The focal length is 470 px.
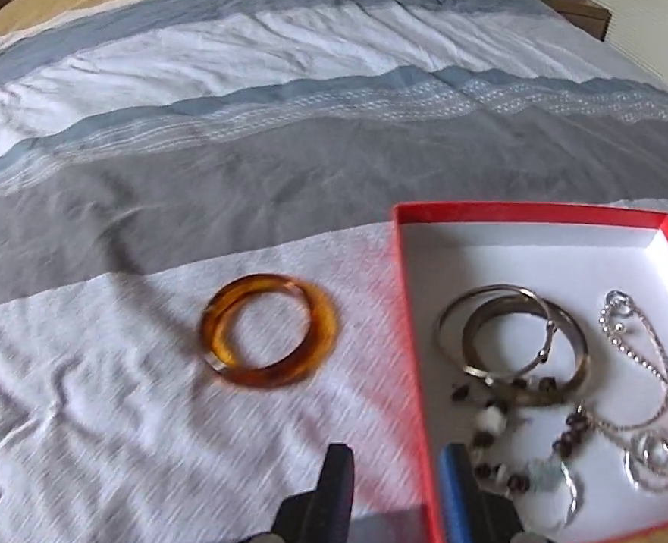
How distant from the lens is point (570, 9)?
1311mm

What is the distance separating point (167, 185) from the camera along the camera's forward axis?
0.36 m

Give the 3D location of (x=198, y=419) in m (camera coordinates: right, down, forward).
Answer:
(-0.074, 0.075, 0.231)

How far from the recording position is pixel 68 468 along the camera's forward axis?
20.9cm

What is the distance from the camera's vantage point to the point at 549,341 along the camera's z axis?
0.23 metres

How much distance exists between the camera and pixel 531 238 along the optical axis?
11.58 inches

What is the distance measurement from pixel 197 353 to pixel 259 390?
46 millimetres

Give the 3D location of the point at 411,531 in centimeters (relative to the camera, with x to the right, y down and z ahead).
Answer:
(3.3, 11.9, 18.8)

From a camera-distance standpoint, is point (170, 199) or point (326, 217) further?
point (170, 199)

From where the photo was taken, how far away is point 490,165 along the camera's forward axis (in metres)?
0.36

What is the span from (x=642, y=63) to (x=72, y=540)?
70.92 inches

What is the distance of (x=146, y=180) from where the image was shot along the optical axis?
36.8 centimetres

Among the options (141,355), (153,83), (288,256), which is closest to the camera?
(141,355)

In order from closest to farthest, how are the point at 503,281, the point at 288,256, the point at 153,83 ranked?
the point at 503,281
the point at 288,256
the point at 153,83

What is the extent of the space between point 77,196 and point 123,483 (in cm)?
25.6

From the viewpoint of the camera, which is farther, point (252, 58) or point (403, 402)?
point (252, 58)

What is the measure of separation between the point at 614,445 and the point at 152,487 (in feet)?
0.81

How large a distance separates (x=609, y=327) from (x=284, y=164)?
0.887ft

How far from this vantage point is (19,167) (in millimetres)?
413

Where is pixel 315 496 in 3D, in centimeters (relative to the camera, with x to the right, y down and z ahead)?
(-0.5, 5.0, 9.5)

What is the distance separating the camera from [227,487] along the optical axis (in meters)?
0.21

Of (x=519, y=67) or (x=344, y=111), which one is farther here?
(x=519, y=67)

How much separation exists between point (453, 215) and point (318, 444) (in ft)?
0.52
